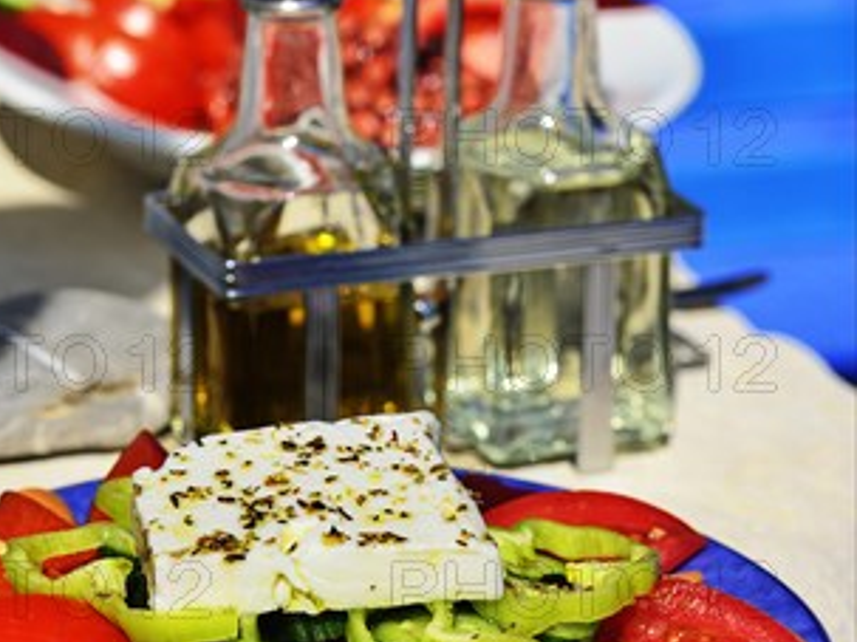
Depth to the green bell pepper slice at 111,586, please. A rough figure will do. Roughly 94 cm from the viewpoint.
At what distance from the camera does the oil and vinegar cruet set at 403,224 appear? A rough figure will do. About 111 cm.
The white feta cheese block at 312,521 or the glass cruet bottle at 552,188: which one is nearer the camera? Should be the white feta cheese block.
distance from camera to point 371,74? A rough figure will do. Roughly 138 cm.
